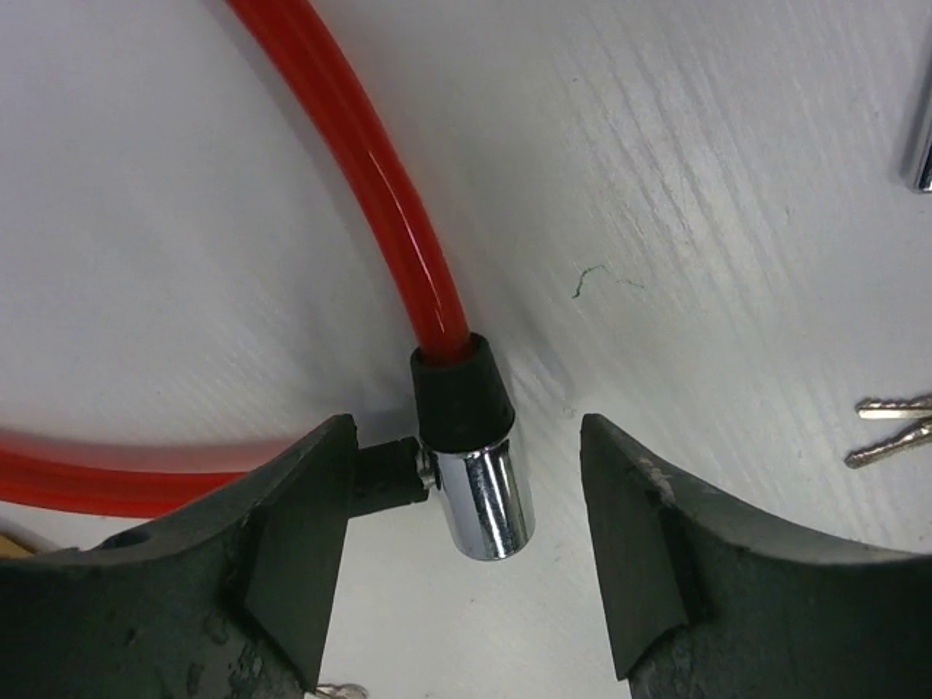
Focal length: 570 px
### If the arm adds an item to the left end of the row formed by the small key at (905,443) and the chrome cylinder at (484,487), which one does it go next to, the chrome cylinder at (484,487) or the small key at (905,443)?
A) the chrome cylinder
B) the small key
A

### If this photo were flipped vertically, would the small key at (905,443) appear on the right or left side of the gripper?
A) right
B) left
A

